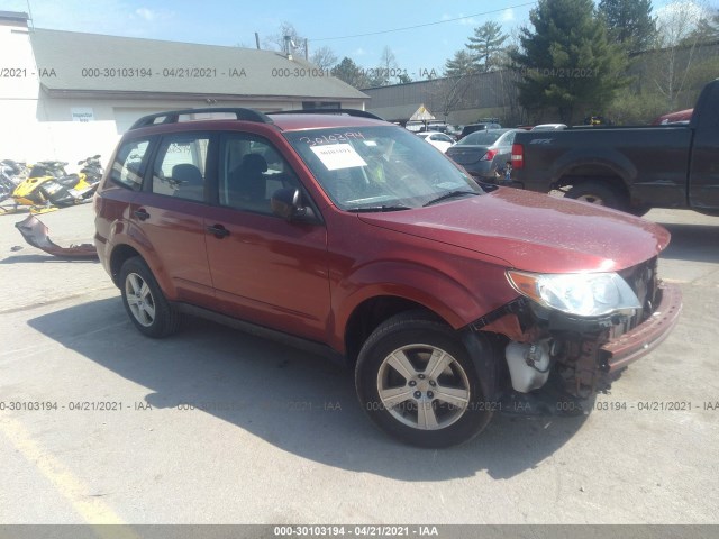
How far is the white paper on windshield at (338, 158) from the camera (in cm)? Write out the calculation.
Edges: (310, 148), (366, 165)
Physical size ~ 40.4 cm
Apparent size = sqrt((366 - 310)**2 + (165 - 148)**2) = 59 px
Focal length ~ 570 px
Depth = focal length * physical size / apparent size = 570 * 40.4 / 59 = 390.3 cm
